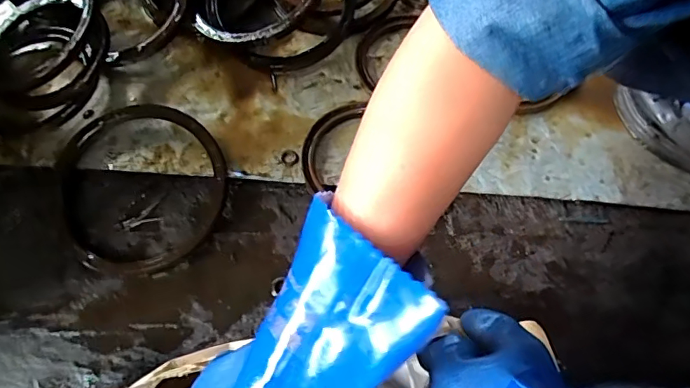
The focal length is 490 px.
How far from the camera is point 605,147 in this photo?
615 mm

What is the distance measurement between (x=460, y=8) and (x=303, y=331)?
0.605ft

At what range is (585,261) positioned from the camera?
1.813 ft

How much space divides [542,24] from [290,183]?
0.384m

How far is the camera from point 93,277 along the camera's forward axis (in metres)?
0.558

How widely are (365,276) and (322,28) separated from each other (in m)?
0.487

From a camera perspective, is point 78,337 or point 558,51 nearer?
point 558,51

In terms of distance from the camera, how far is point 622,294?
1.781 feet

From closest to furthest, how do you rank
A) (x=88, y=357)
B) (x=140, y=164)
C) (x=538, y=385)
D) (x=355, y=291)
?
(x=355, y=291) < (x=538, y=385) < (x=88, y=357) < (x=140, y=164)

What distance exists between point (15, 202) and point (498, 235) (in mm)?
575

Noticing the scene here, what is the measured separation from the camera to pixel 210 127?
0.604 m

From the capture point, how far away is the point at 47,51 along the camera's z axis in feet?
2.121

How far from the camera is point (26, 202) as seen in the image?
0.602 meters

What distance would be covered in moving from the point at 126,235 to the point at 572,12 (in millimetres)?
514

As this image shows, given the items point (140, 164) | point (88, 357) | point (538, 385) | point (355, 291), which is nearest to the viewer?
point (355, 291)

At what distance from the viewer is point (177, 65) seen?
64.2cm

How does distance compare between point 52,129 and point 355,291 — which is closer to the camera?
point 355,291

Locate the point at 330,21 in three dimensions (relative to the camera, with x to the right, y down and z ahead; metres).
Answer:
(-0.019, -0.232, 0.654)

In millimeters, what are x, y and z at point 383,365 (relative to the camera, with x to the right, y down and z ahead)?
(19, 82, 237)

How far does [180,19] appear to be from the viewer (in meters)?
0.645

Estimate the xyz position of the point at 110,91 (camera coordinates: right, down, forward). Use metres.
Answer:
(-0.296, -0.130, 0.629)

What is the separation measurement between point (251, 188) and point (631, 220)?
45.2 cm

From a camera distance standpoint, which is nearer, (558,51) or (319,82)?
(558,51)
